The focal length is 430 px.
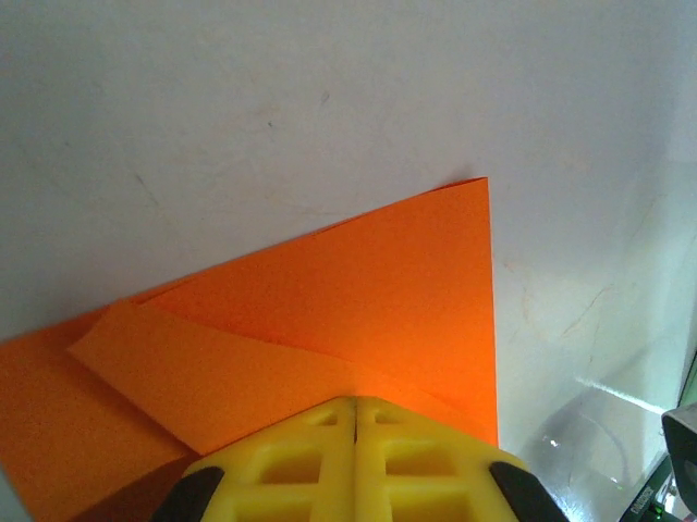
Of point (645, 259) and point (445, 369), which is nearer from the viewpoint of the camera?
point (445, 369)

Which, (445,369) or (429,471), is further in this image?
(445,369)

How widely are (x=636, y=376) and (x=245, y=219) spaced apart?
0.286m

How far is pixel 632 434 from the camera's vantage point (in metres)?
0.300

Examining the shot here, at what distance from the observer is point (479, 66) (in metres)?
0.092

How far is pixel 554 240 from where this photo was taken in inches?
5.42

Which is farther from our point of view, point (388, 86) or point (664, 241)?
point (664, 241)

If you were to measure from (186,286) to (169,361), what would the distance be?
12 millimetres

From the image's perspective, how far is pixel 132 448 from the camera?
6.4 centimetres

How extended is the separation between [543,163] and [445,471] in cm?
8.9

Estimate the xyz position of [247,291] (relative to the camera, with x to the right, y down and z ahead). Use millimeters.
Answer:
(-16, 5, 69)

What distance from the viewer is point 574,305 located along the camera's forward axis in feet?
0.536

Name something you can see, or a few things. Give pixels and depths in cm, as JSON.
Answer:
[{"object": "paper", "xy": [359, 294], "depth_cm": 8.4}]

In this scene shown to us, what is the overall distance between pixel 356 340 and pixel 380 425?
0.017 meters

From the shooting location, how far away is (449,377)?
0.371 ft

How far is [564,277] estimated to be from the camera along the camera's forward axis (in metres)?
0.151

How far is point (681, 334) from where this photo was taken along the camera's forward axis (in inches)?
12.61

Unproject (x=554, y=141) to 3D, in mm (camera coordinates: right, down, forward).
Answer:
(59, -34, 121)
